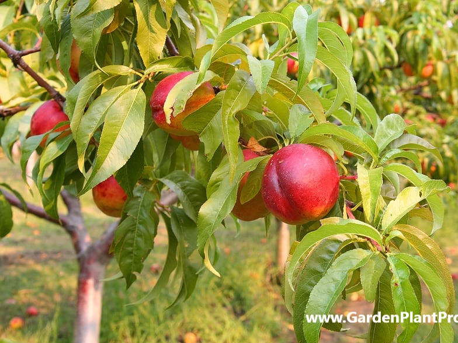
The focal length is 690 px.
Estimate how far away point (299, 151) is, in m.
0.645
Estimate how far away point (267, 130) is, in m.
0.680
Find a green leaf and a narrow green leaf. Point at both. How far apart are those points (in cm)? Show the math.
Green leaf: pixel (219, 202), depth: about 64.2 cm
Narrow green leaf: pixel (231, 108), depth: about 62.2 cm
Offset in the image plane: about 8.7 cm
Depth offset = 64.2 - 62.2 = 2.0 cm
Straight-line distance = sqrt(offset in the image plane^2 + depth offset^2) = sqrt(8.7^2 + 2.0^2) = 8.9 cm
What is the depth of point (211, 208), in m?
0.640
